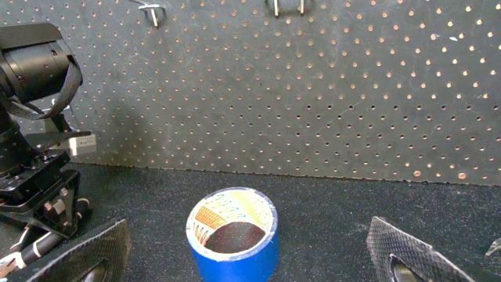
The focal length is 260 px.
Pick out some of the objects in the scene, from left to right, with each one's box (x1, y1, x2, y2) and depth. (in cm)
- black pegboard: [0, 0, 501, 184], 30.6 cm
- blue tape roll: [186, 187, 279, 282], 28.8 cm

